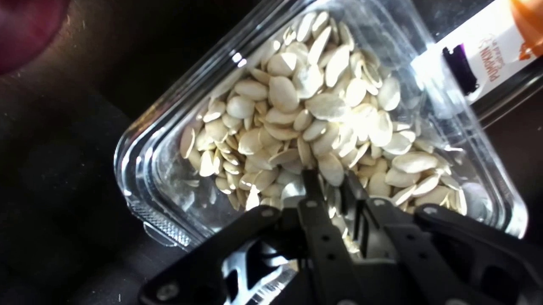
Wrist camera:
1. Estimate, in the real 3D scene, the distance from the point at (483,277) to the white-and-orange printed label at (479,46).
15.3 cm.
2. Estimate, in the real 3D scene, the distance from the point at (144,197) to the point at (85,188).
9.2 cm.
3. Estimate, in the real 3D scene, the distance from the point at (167,27) to the point at (387,109).
12.5 cm.
4. Estimate, in the real 3D scene, the distance from the point at (175,96) to the point at (258,62).
4.0 cm.
5. Depth estimate for the white-and-orange printed label at (479,46), please.
19.4 cm.
